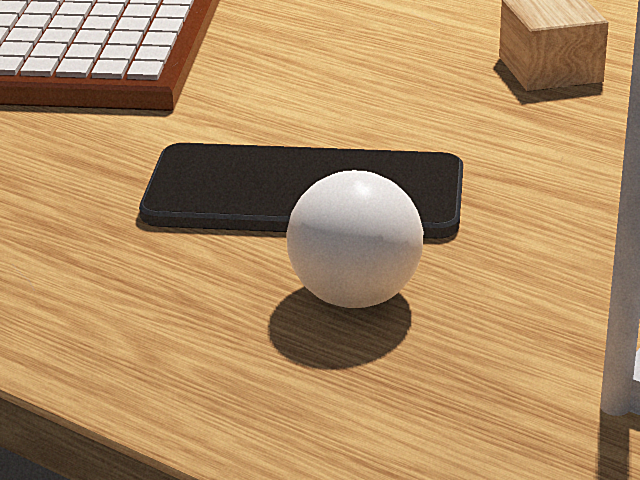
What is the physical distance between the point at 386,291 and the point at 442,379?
1.79 inches

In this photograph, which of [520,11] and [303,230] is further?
[520,11]

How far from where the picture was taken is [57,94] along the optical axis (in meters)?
0.823

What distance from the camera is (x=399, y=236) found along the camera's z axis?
632 millimetres

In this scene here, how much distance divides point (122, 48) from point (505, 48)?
0.681 feet

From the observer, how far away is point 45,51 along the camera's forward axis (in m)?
0.849

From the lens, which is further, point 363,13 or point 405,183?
point 363,13

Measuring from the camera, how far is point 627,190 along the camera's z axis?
0.547 meters

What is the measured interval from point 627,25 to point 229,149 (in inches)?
10.78

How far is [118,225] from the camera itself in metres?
0.723

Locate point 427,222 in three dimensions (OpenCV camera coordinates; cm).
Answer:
(4.8, -0.8, 70.5)

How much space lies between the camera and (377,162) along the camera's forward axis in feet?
2.473

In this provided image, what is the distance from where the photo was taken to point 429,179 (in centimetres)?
73.9

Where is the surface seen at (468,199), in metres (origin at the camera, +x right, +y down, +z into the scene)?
(0.069, -0.019, 0.738)

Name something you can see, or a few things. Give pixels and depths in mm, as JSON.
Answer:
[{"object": "phone", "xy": [281, 179], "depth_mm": 741}, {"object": "block", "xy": [553, 42], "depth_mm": 824}]

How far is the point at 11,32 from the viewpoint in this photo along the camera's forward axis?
34.30 inches

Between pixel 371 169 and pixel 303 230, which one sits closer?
pixel 303 230

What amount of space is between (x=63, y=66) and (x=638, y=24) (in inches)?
15.58
